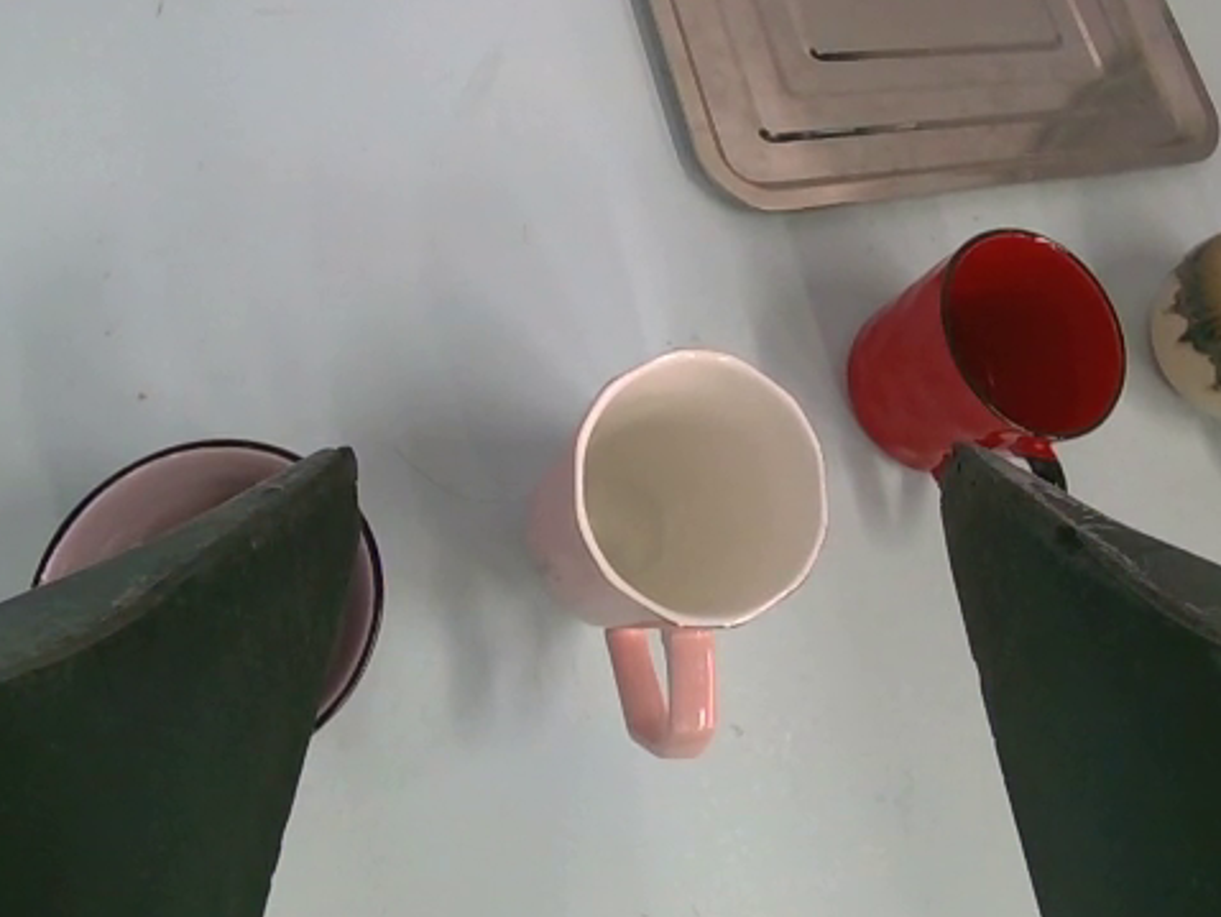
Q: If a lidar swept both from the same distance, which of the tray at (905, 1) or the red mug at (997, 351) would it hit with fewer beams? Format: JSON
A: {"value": "the red mug"}
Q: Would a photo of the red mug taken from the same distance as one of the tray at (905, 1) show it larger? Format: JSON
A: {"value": "no"}
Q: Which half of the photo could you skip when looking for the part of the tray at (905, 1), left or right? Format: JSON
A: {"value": "left"}
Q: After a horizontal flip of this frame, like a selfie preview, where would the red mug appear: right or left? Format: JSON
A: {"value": "left"}
